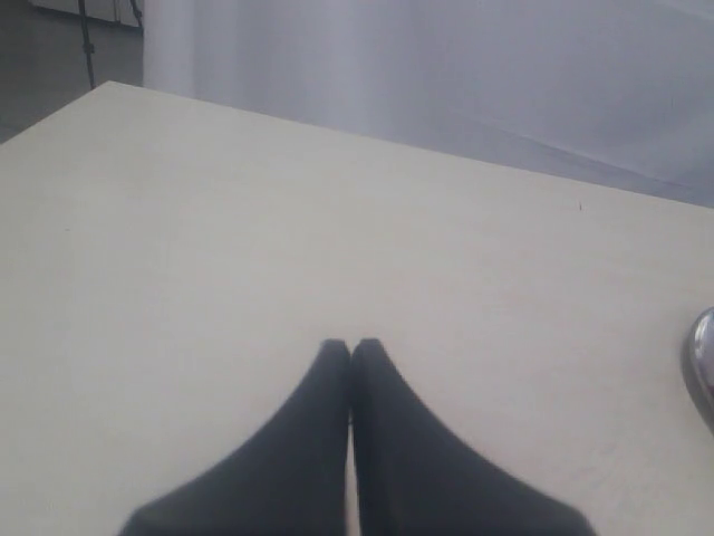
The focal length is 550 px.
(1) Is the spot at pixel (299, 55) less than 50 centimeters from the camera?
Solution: no
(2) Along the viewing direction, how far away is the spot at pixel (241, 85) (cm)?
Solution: It's 95.4 centimeters away.
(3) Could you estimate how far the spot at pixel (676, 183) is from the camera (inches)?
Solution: 39.8 inches from the camera.
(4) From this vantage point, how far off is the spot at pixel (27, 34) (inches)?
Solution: Close to 119.9 inches.
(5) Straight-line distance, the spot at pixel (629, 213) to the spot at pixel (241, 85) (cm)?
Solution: Estimated: 65.2 centimeters.
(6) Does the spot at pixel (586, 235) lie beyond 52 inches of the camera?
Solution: no
